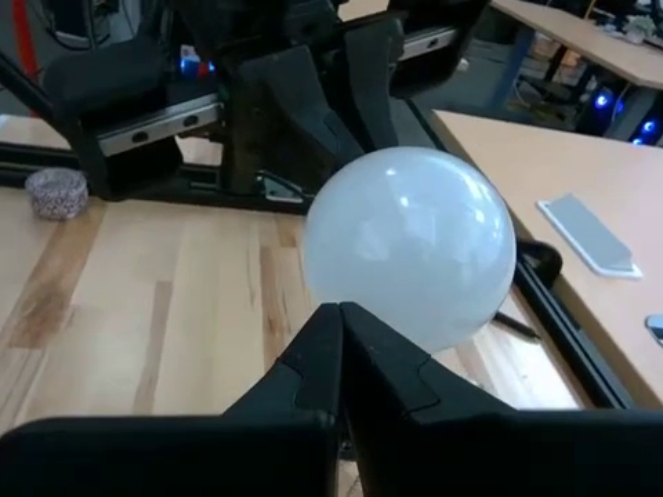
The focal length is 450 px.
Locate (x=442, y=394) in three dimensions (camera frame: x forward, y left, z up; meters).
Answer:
(0.064, -0.015, -0.020)

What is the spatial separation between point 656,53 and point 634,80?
809 millimetres

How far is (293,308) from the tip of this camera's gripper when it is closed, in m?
0.360

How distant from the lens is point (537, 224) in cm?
71.0

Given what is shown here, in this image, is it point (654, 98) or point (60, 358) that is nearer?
point (60, 358)

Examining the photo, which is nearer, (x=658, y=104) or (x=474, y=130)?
(x=474, y=130)

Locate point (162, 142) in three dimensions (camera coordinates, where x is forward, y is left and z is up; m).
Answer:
(0.181, 0.070, 0.044)

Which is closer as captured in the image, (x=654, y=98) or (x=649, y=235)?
(x=649, y=235)

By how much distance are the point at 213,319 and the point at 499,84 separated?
359.2 cm

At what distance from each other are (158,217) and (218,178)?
0.100 metres

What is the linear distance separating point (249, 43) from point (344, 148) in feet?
0.173

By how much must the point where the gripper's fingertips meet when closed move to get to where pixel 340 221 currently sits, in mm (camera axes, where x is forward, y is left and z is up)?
(8, 2, 25)

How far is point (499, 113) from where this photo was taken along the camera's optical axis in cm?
340.0

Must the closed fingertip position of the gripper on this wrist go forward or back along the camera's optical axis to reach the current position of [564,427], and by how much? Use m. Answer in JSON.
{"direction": "back", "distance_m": 0.074}

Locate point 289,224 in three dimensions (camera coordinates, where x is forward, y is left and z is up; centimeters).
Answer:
(57.2, 5.4, 3.1)

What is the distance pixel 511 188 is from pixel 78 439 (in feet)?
2.739

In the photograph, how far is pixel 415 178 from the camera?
0.119 metres

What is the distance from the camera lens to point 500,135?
979 mm

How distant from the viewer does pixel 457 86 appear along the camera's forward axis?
3.471 meters

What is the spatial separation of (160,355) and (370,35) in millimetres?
321

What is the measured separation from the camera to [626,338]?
0.543 meters

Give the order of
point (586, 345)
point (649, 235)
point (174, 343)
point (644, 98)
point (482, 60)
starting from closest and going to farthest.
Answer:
1. point (174, 343)
2. point (586, 345)
3. point (649, 235)
4. point (644, 98)
5. point (482, 60)

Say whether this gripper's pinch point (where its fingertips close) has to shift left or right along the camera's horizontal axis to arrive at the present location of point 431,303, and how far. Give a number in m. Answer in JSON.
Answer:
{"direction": "right", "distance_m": 0.021}

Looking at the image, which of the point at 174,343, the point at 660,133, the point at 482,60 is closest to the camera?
the point at 174,343

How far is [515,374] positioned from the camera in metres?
0.467

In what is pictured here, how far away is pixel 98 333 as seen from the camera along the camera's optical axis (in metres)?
0.386

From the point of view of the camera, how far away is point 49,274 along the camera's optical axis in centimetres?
42.2
